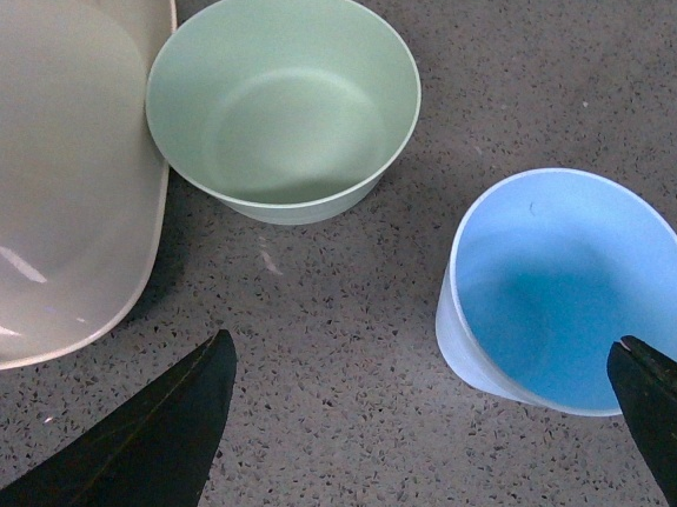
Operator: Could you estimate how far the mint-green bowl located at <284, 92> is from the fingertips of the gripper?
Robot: 199 mm
